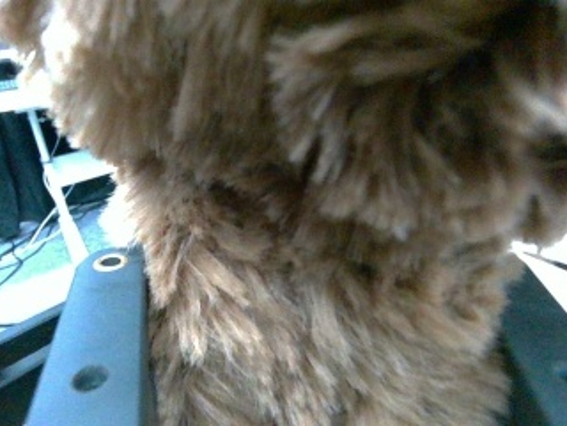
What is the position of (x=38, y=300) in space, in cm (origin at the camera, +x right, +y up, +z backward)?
(-97.0, -34.7, -144.7)

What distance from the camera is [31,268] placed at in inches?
63.82

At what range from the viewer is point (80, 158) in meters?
1.841

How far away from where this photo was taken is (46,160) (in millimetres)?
1693

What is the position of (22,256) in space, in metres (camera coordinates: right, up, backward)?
(-1.210, -0.201, -1.690)

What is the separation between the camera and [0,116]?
162.2 cm

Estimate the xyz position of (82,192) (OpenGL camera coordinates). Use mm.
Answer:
(-1123, 114, -2068)

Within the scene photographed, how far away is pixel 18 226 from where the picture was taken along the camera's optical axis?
6.033ft

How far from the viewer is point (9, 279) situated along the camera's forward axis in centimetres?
155.7

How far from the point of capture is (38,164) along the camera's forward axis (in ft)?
5.882

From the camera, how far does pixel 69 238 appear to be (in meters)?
1.761

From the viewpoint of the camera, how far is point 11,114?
64.43 inches
